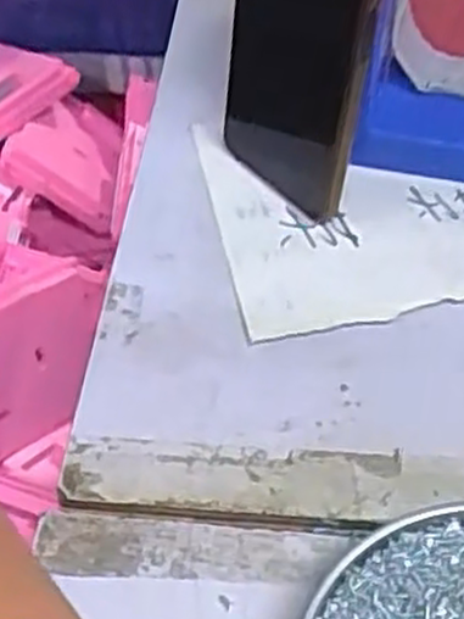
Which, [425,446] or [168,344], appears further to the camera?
[168,344]

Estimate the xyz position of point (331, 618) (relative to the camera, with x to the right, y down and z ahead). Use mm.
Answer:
(34, 106, 317)

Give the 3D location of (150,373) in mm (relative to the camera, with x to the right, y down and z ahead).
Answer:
(-34, 27, 399)

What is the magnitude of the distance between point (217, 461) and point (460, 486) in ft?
0.314

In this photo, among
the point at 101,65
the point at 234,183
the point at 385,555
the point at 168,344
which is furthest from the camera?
the point at 101,65

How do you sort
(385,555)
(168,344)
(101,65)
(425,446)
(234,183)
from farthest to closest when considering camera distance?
(101,65), (234,183), (168,344), (425,446), (385,555)

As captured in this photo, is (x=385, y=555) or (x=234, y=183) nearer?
(x=385, y=555)

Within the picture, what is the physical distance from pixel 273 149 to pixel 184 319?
14.2cm

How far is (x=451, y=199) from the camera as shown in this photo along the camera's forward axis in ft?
1.519

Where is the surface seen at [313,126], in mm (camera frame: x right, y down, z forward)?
(45, -98, 527)

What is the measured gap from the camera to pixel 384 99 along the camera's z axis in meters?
0.464

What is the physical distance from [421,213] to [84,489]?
209mm

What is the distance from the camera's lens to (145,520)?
0.365 meters

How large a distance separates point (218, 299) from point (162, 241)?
0.154ft

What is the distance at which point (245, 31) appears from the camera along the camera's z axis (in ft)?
1.696

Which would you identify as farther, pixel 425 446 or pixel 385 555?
pixel 425 446

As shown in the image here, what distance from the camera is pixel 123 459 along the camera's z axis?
37.5 centimetres

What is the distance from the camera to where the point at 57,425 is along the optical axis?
2.611 feet

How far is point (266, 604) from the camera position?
342 millimetres

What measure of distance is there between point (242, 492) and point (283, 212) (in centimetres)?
15.4

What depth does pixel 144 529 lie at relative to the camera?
0.364 m

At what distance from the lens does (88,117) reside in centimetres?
109.7

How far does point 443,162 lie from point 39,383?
42.4 cm
